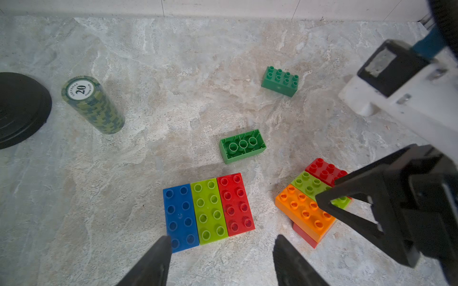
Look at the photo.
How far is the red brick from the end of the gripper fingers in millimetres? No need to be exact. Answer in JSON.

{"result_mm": 158}

